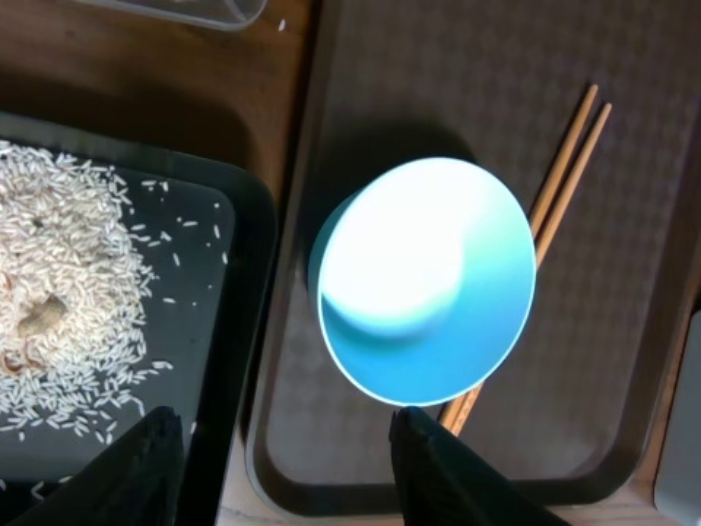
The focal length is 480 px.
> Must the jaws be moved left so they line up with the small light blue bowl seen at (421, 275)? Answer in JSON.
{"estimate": false}
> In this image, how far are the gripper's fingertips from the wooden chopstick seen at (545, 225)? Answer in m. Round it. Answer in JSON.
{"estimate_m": 0.27}
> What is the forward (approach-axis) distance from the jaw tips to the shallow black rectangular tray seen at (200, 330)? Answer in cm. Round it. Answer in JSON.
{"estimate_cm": 13}
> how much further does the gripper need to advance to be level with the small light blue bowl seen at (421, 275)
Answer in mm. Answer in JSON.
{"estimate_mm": 168}
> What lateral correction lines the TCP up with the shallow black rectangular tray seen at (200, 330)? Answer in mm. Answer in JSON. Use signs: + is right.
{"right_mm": -42}
